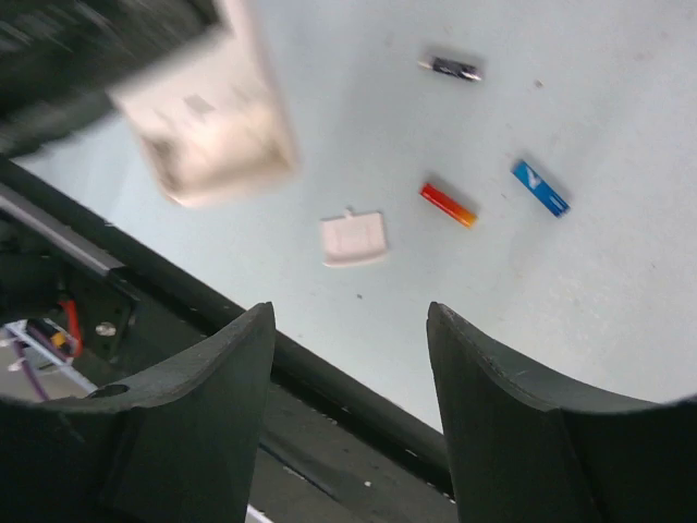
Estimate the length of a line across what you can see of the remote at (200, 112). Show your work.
True size ≈ 4.7 cm
Edge pixels: (179, 52), (229, 195)
Size in pixels = √((229 − 179)² + (195 − 52)²) = 151 px
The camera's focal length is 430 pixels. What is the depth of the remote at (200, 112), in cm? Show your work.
Distance = focal length × true size ÷ size in pixels = 430 × 4.7 ÷ 151 = 13.4 cm
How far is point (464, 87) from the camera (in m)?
0.28
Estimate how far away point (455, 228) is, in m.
0.30
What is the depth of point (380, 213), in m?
0.31
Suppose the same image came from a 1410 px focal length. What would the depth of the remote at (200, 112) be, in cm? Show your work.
Distance = focal length × true size ÷ size in pixels = 1410 × 4.7 ÷ 151 = 43.9 cm
